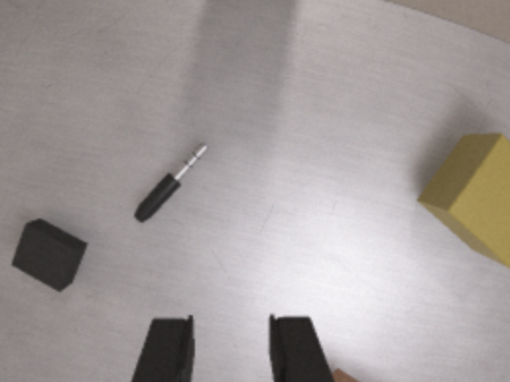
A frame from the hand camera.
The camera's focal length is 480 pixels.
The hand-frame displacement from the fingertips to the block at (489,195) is 14.8 centimeters right, 0.4 centimeters up and 14.9 centimeters forward.
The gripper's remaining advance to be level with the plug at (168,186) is 20.4 centimeters.
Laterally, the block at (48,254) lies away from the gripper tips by 11.9 centimeters left.
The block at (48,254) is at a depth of 29.7 centimeters.
